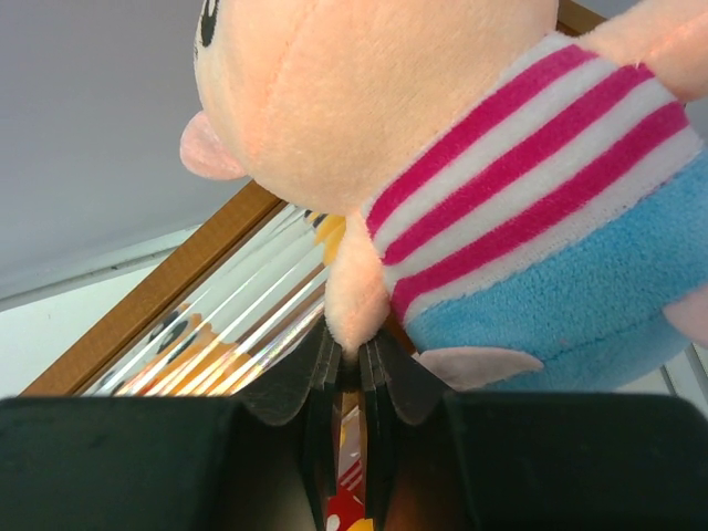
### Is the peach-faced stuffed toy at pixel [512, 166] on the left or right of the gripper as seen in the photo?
right

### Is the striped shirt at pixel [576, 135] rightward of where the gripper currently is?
yes

